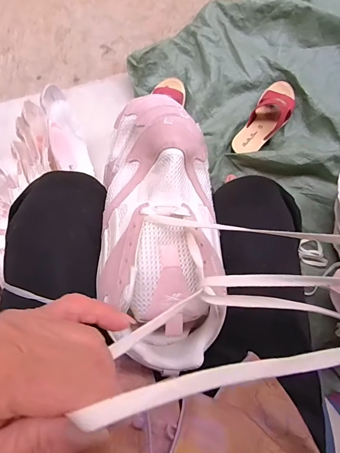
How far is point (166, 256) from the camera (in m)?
0.31
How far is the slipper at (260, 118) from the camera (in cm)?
82.2
